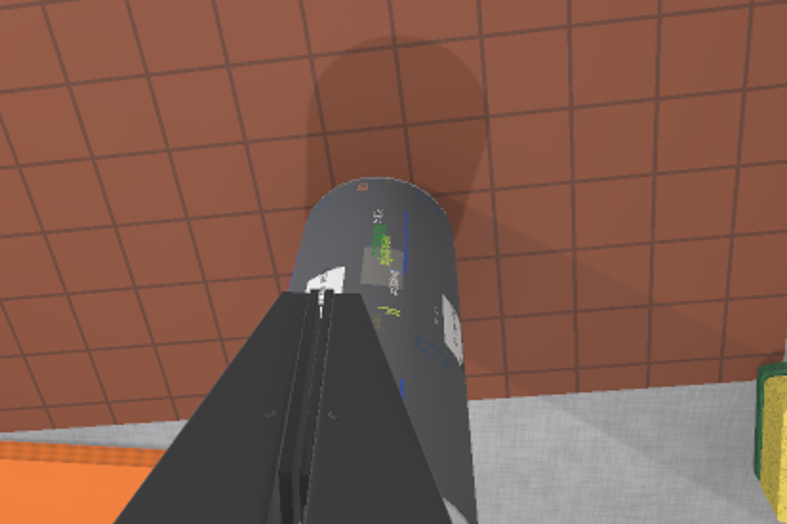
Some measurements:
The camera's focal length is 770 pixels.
**Question:** Please tell me the depth of the point at <317, 155> as seen from the camera. Answer in a sentence.
**Answer:** It's roughly 26.1 cm from the lens.

**Question:** left or right for the point at <317, 155>
Tell me briefly.
**Answer:** Left.

